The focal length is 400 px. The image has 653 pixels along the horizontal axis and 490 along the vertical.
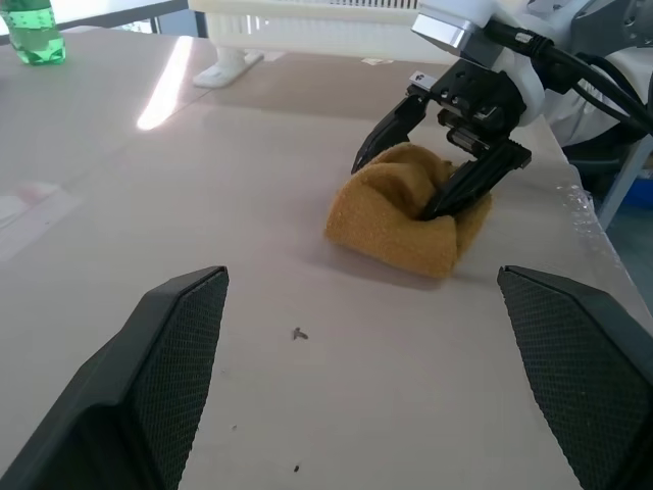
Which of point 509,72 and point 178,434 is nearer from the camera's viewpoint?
point 178,434

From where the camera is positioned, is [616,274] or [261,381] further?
[616,274]

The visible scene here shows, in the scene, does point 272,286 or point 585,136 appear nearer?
point 272,286

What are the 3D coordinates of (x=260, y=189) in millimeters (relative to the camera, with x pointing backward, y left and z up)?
(-296, 48, 43)

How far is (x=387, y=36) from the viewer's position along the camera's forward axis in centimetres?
37.6

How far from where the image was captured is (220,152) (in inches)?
13.60

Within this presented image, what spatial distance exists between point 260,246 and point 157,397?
18.1cm

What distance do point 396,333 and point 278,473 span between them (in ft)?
0.27

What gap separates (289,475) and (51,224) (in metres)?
0.23

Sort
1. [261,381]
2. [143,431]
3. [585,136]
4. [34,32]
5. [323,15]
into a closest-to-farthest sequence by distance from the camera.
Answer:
[143,431]
[261,381]
[323,15]
[34,32]
[585,136]

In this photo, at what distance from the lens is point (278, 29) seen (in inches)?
15.58

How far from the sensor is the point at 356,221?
0.754ft

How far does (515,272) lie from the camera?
98 millimetres

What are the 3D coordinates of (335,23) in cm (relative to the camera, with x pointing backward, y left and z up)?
(-37.7, -0.8, 21.2)

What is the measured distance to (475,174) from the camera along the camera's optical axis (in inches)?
9.51

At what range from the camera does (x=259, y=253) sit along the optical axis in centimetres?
23.7

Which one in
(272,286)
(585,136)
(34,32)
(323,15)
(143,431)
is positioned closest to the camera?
(143,431)

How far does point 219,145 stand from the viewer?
357 mm

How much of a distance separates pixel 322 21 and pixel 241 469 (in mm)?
377

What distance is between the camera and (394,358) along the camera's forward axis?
0.592 feet

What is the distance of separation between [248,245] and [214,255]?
21mm

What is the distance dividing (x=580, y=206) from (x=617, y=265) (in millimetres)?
66

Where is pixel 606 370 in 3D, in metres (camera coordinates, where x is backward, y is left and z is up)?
(-0.064, -0.045, -0.020)
